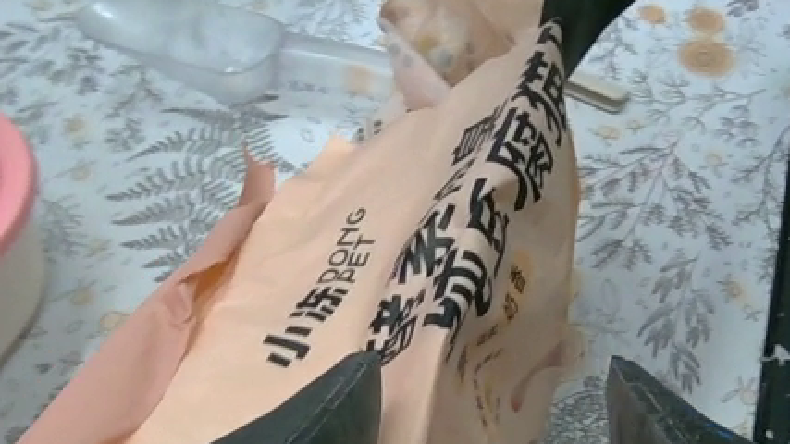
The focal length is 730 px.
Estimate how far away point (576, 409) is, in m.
0.355
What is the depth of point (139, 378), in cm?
19.3
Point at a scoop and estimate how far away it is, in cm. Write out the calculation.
Location: (228, 52)
Opposite edges: (220, 101), (246, 10)
Span in the image = sqrt((246 - 220)^2 + (101 - 10)^2) = 95 px
Actual span: about 6.0 cm
Depth = focal length * actual span / span in the image = 730 * 6.0 / 95 = 46.1 cm
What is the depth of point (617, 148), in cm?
45.1
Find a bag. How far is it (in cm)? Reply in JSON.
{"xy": [417, 246], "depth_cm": 20.1}
